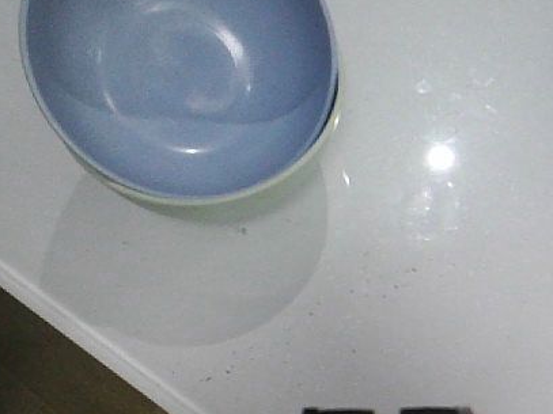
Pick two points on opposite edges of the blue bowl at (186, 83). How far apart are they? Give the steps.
Real size ≈ 13.1 cm
Edges: (30, 86), (336, 86)
Apparent size = 336 - 30 = 306 px
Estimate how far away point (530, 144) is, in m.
0.38
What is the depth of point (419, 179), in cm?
36.4
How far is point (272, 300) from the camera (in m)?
0.34
